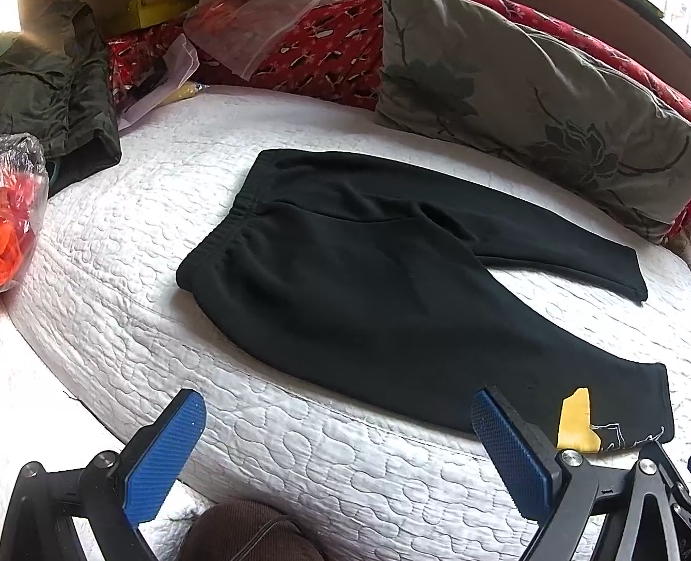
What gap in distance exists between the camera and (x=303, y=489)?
0.627 feet

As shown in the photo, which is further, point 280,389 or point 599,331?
point 599,331

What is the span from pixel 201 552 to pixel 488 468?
0.218 m

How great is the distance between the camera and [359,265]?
26.2 cm

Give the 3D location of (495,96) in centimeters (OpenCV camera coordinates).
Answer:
(22.7, -28.2, 38.5)

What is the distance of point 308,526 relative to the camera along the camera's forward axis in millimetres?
187

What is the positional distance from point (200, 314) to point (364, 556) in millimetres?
236

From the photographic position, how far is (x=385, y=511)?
0.590ft

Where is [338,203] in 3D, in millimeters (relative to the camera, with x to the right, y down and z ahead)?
(-7, -77, 311)

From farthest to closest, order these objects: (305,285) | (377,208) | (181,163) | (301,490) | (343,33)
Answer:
(343,33)
(181,163)
(377,208)
(305,285)
(301,490)

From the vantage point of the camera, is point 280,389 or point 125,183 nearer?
point 280,389

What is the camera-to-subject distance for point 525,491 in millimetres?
61

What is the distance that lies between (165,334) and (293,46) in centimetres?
59.7

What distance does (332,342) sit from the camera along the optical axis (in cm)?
22.4

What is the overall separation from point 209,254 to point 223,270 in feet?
0.074

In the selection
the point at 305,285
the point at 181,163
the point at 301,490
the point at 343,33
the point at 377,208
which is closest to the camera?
the point at 301,490

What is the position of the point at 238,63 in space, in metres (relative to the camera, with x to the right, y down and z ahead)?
(-0.222, -0.467, 0.536)

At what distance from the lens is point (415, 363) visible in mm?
221

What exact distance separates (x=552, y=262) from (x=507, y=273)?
2.52 inches

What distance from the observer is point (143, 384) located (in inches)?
8.65

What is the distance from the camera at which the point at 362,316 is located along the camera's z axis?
236mm

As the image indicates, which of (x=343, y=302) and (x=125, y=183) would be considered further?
(x=125, y=183)

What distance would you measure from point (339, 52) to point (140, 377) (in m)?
0.622
